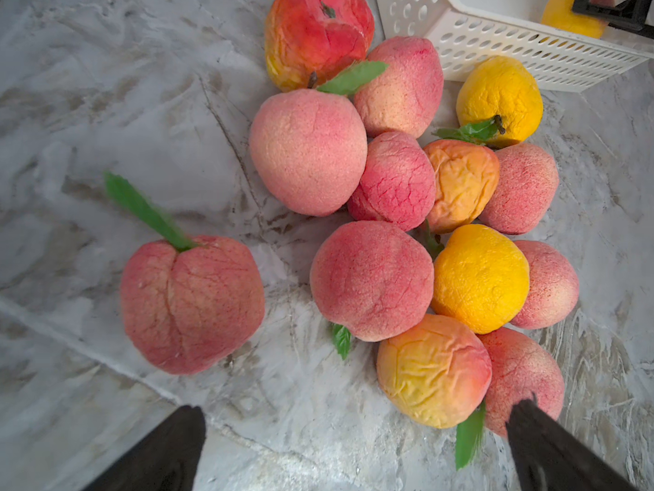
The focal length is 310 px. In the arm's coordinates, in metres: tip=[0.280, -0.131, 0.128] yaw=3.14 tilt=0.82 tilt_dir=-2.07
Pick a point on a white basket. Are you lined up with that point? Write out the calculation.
White basket: at (473, 30)
Going straight down, the gripper lands at: (271, 369)
Offset right in the picture ~ 0.116 m
Offset up in the picture ~ 0.219 m
Picture right, in the arm's axes = (cos(yaw), sin(yaw)) = (cos(3.14), sin(3.14)) = (-1.000, 0.002)
Picture up, in the arm's axes = (-sin(yaw), cos(yaw)) = (-0.002, -1.000)
Move = offset right * picture right + offset up * picture up = 0.116 * (-1.000, 0.002) + 0.219 * (-0.002, -1.000) = (-0.116, -0.219) m
New position = tip + move = (0.280, -0.131) + (-0.116, -0.219) = (0.164, -0.350) m
Distance to move = sqrt((-0.116)**2 + (-0.219)**2) = 0.248 m
Lined up (within 0.02 m)? 0.248 >= 0.02, so no
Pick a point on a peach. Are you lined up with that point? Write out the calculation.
Peach: at (433, 362)
Going straight down, the gripper lands at: (271, 369)
Offset right in the picture ~ 0.080 m
Offset up in the picture ~ 0.005 m
Picture right, in the arm's axes = (cos(yaw), sin(yaw)) = (cos(3.14), sin(3.14)) = (-1.000, 0.002)
Picture up, in the arm's axes = (-sin(yaw), cos(yaw)) = (-0.002, -1.000)
Move = offset right * picture right + offset up * picture up = 0.080 * (-1.000, 0.002) + 0.005 * (-0.002, -1.000) = (-0.080, -0.005) m
New position = tip + move = (0.280, -0.131) + (-0.080, -0.005) = (0.200, -0.136) m
Distance to move = sqrt((-0.080)**2 + (-0.005)**2) = 0.080 m
Lined up (within 0.02 m)? 0.080 >= 0.02, so no
